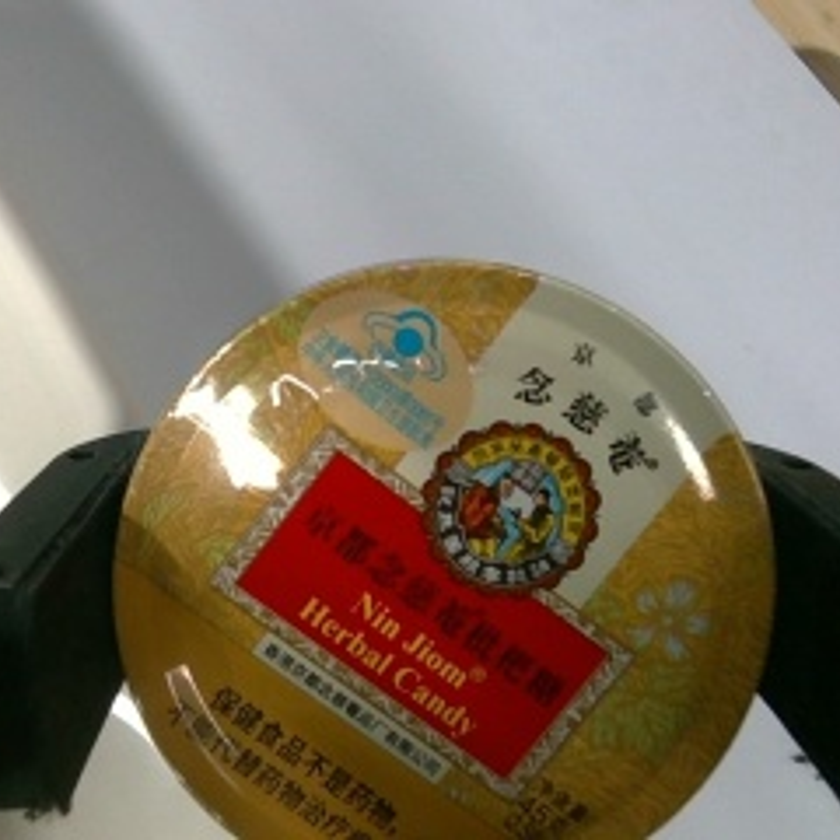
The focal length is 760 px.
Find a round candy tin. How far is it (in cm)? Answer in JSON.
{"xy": [446, 540], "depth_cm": 6.8}
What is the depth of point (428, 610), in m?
0.069
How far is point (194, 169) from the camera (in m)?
0.260
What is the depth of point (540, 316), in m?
0.067
